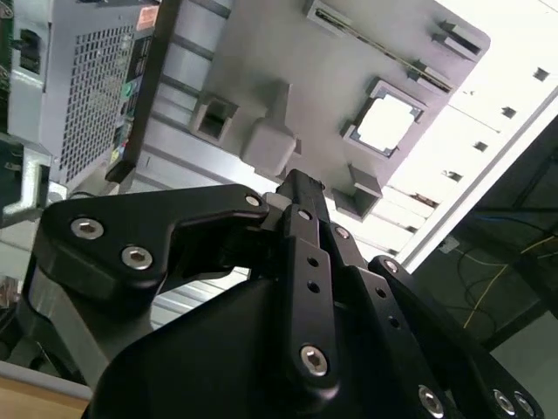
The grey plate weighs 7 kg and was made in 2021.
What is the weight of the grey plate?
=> The grey plate weighs 7 kg.
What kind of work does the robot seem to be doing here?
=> Assembling or handling computer parts
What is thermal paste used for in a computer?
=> Helping heat move from chip to cooler
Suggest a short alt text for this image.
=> Black robotic gripper above a grey fixture
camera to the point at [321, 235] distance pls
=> About 12.7cm.
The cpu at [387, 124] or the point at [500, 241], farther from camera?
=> The point at [500, 241].
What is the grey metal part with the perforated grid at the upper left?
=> A computer's rear I/O panel
